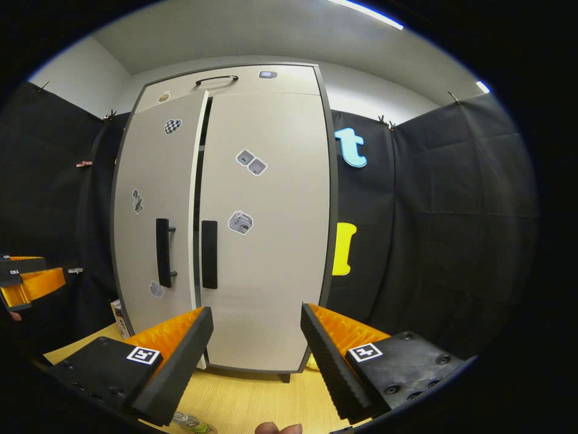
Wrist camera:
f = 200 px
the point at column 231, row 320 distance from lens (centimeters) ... 35
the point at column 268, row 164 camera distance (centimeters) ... 36
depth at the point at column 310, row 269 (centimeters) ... 37
